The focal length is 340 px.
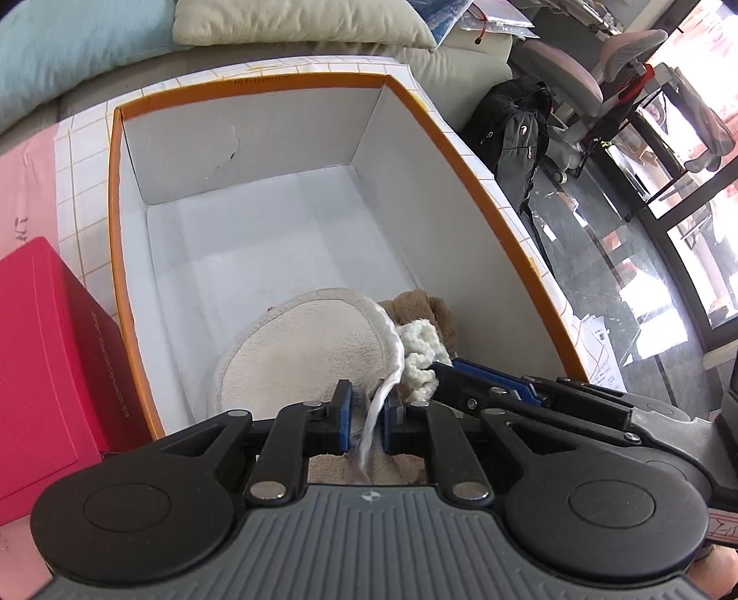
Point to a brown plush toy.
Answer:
(427, 307)

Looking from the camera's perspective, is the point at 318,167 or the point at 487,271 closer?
the point at 487,271

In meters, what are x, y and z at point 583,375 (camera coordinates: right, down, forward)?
(0.128, 0.040, 0.177)

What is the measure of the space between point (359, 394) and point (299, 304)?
0.058 meters

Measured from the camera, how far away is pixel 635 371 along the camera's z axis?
103.8 centimetres

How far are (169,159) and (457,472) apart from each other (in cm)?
26.7

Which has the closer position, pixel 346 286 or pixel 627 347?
pixel 346 286

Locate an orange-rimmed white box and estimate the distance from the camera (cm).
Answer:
(116, 259), 11.7 cm

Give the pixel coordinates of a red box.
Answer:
(42, 351)

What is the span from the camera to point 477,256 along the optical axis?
9.01 inches

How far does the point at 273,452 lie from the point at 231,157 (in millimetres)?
248

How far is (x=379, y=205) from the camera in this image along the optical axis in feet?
1.015

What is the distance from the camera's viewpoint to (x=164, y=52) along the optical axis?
30.5 centimetres

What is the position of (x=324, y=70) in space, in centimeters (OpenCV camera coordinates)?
(-6.2, -31.7, 37.5)

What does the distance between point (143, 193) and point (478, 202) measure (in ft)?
0.844

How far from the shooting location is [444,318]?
241 millimetres

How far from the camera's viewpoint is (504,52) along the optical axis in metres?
0.692

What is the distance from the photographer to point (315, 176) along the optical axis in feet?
1.012

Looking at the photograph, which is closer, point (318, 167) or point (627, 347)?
point (318, 167)

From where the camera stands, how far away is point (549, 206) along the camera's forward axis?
1171mm
